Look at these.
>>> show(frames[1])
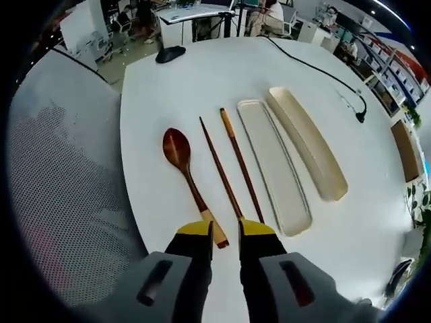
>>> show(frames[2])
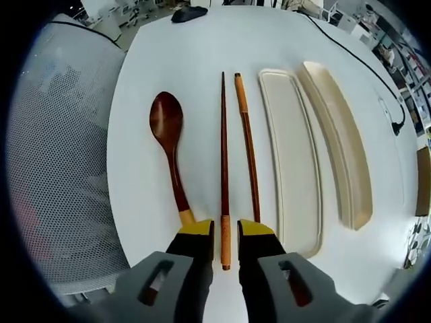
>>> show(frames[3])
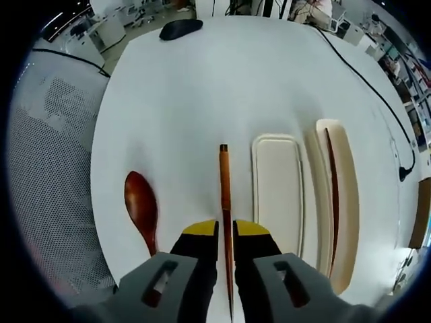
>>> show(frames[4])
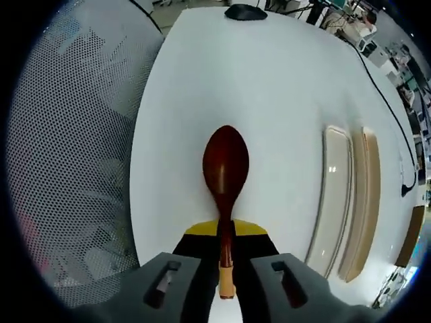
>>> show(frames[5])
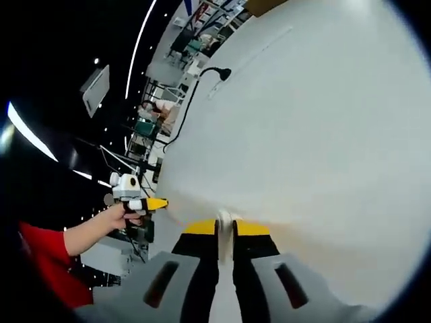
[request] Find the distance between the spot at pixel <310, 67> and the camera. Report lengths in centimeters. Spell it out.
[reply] twelve centimetres
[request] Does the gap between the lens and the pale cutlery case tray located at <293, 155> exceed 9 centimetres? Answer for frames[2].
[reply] yes
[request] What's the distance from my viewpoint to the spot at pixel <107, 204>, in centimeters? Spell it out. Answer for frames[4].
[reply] eleven centimetres
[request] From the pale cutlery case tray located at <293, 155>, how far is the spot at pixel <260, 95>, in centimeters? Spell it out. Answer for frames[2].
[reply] eight centimetres
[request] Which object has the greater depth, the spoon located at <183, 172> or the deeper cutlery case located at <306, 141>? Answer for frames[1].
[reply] the deeper cutlery case
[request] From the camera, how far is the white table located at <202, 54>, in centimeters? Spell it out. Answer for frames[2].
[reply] eighteen centimetres
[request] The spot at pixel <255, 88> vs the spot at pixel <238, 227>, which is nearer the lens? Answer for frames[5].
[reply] the spot at pixel <238, 227>
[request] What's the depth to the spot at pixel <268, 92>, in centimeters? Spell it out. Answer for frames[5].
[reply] eighteen centimetres
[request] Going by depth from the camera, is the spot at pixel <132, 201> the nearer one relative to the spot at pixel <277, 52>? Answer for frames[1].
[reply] yes
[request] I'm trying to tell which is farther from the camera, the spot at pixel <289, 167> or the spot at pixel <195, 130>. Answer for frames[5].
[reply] the spot at pixel <195, 130>
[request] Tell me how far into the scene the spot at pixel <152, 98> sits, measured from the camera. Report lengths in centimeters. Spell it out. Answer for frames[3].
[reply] seventeen centimetres
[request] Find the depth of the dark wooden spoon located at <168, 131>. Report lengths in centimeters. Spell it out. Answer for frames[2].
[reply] fourteen centimetres
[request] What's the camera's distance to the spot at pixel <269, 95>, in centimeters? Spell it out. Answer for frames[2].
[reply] sixteen centimetres
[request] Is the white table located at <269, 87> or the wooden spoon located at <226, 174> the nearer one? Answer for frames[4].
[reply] the wooden spoon
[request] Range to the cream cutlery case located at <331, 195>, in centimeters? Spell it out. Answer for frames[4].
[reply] thirteen centimetres
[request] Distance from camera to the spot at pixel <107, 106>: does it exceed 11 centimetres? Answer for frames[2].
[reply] yes
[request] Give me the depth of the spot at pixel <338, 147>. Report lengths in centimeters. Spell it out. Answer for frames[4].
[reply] fourteen centimetres
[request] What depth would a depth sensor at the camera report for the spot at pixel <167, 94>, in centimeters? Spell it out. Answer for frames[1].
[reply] twenty-seven centimetres
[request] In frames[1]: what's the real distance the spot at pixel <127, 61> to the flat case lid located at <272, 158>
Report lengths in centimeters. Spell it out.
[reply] three hundred twenty-eight centimetres
